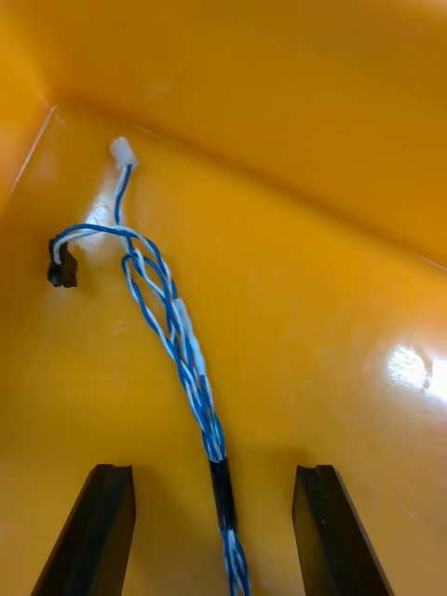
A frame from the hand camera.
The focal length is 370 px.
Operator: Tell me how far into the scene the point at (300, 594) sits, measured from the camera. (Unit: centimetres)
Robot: 10.2 cm.
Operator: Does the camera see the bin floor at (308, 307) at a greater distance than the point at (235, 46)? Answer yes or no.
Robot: Yes.
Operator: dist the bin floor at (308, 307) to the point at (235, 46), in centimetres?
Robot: 6.7 cm.
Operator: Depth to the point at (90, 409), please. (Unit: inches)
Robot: 4.2 in.
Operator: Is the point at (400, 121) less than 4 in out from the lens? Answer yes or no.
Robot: Yes.
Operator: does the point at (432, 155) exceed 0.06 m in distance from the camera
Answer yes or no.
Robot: Yes.
